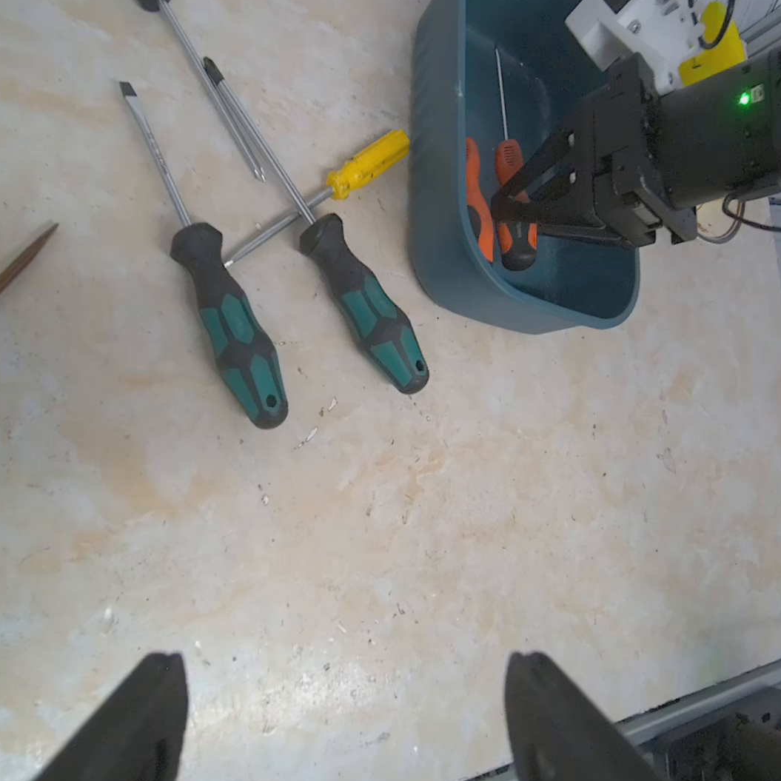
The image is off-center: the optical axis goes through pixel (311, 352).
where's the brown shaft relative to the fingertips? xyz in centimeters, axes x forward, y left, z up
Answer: (12.0, 14.3, 9.1)
